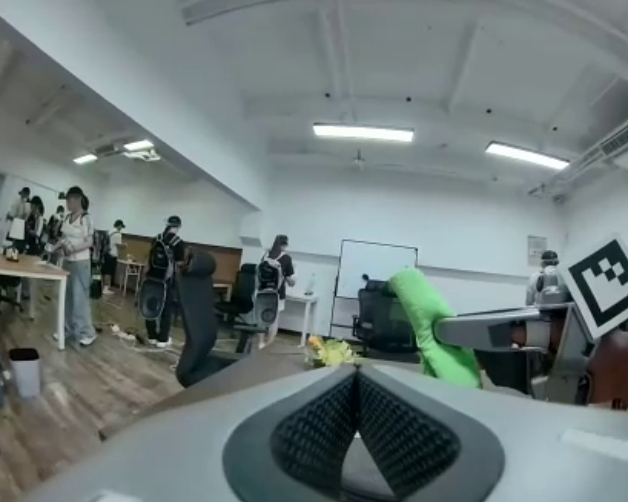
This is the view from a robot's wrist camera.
The camera is separated from the cloth at (x=430, y=324) by 0.2 meters.
The scene depth at the point at (x=452, y=280) is 3.3 meters.
From where the picture was taken, the point at (x=217, y=111) is about 2.6 meters away.
The point at (x=290, y=335) is more remote from the camera than the point at (x=436, y=155) by 0.6 meters.
The camera is separated from the point at (x=372, y=40) by 1.8 meters.
